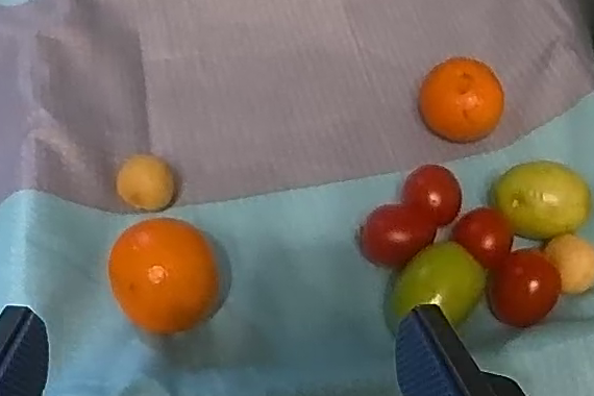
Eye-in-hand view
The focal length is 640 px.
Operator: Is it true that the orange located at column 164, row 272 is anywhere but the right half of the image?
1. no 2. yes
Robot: 2
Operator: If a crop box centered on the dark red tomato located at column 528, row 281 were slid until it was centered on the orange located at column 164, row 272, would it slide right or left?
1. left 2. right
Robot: 1
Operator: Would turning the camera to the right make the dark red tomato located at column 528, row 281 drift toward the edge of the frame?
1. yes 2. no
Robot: 2
